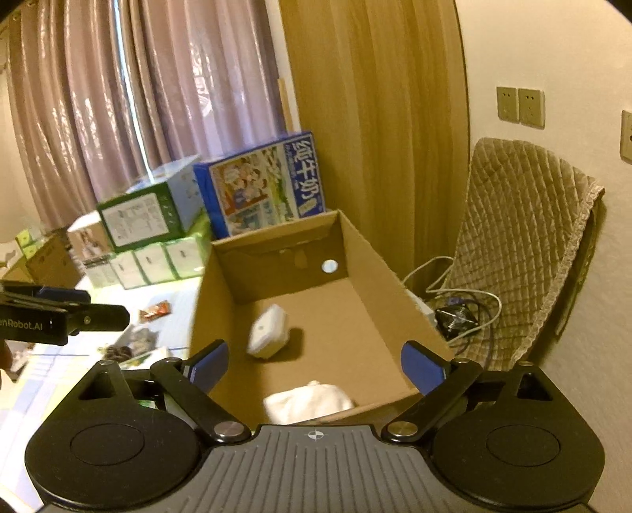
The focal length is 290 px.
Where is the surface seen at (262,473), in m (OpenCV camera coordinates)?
(-0.009, 0.036, 0.044)

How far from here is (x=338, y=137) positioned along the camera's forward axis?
28.06 inches

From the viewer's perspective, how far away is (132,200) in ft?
1.707

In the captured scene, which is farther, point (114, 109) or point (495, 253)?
point (114, 109)

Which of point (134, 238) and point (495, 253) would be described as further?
point (495, 253)

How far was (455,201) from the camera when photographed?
0.858 metres

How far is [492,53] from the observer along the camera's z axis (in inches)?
19.26

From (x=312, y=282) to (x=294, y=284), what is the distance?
1.22 inches

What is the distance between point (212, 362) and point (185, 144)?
62.55 inches

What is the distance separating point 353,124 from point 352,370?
0.613m

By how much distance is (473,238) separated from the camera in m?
0.748

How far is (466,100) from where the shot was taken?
0.676m

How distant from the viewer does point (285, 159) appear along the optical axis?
63.1 centimetres

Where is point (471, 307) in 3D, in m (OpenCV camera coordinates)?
(0.461, 0.103, 0.782)

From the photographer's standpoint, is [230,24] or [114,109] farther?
[114,109]

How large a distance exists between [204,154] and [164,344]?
1.254 metres

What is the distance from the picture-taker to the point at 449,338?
74.6 centimetres

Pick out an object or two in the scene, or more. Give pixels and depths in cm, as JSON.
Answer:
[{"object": "open cardboard box", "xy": [367, 253], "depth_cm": 36.3}, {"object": "white plug adapter", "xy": [269, 330], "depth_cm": 37.7}, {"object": "white cloth", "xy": [308, 401], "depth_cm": 28.5}, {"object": "blue milk carton box", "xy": [263, 184], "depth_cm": 61.8}]
